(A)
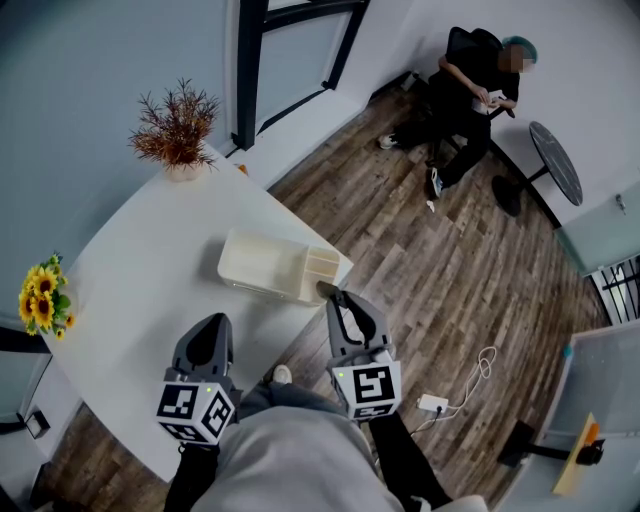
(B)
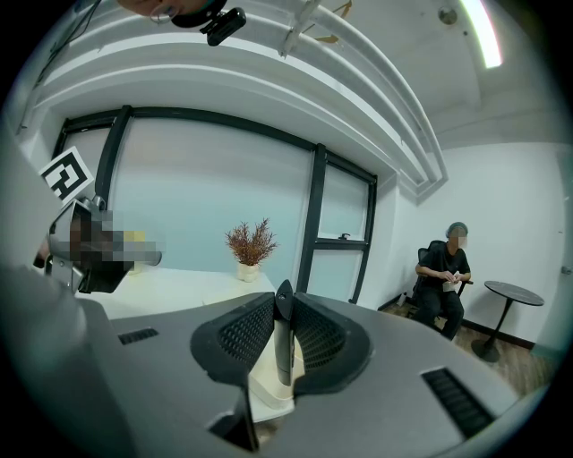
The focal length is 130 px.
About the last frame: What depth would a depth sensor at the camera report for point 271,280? 112.0 cm
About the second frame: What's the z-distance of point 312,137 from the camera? 100.2 cm
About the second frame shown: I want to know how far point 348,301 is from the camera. 157.0 cm
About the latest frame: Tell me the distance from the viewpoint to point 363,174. 135.6 cm
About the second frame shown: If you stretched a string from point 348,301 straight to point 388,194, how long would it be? 142.5 cm
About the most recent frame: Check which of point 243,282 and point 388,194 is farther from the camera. point 388,194
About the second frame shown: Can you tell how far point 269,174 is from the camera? 103.0 cm
